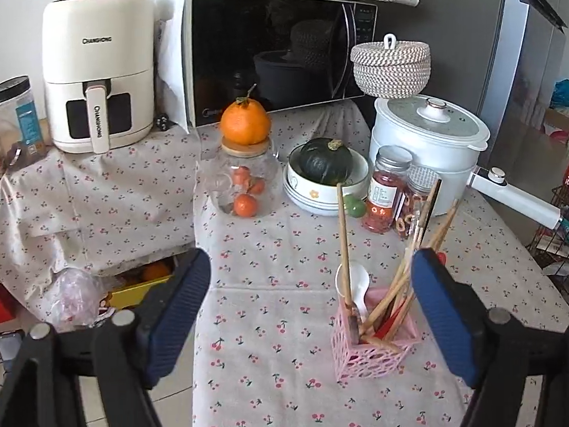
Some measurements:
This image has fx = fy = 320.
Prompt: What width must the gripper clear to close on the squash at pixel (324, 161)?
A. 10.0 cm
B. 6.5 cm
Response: A

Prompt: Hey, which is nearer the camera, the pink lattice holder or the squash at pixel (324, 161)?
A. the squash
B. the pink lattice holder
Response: B

